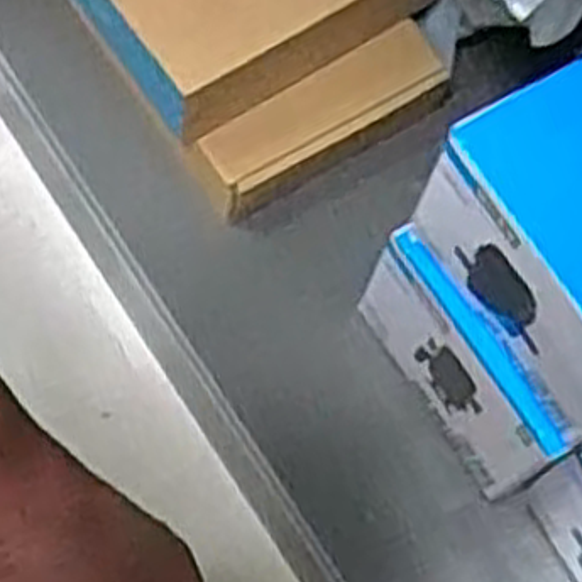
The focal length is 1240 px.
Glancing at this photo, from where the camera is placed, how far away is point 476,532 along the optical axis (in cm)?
61.3

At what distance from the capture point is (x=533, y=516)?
589 mm

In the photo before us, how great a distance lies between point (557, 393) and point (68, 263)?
32.4 cm

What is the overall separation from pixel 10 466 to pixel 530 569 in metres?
0.281

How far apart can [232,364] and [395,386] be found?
100mm

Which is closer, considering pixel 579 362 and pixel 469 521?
pixel 579 362

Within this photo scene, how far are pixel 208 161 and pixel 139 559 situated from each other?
0.739 feet

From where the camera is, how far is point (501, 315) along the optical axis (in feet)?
1.697

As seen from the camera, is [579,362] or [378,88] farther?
[378,88]

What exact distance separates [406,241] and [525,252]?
0.267 ft

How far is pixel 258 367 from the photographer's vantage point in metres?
0.672

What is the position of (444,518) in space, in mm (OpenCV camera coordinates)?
(76, 113, 627)

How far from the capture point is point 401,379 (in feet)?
2.027

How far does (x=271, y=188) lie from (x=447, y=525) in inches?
7.49

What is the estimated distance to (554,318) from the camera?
1.545 ft

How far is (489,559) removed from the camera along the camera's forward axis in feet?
2.011

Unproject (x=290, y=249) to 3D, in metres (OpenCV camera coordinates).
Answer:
(-0.001, -0.021, 0.635)

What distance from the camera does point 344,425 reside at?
65.3cm

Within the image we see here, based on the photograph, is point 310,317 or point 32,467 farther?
point 310,317

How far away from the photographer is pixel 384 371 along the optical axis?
0.623 metres

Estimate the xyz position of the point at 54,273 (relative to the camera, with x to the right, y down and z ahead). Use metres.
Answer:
(-0.137, -0.010, 0.712)
